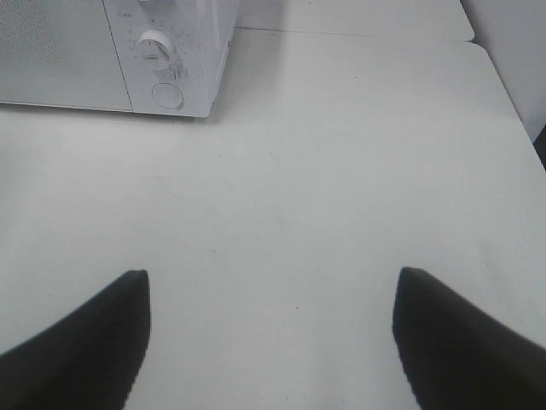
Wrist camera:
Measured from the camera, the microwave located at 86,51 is 46.3 cm away.
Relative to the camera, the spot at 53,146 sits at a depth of 50.4 cm.
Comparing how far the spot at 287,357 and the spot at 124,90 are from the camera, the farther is the spot at 124,90.
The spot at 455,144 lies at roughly 52.7 cm from the camera.
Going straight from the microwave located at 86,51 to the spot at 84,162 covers 12.2 cm.
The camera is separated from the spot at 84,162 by 48.8 cm.
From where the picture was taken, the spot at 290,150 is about 51.1 cm away.
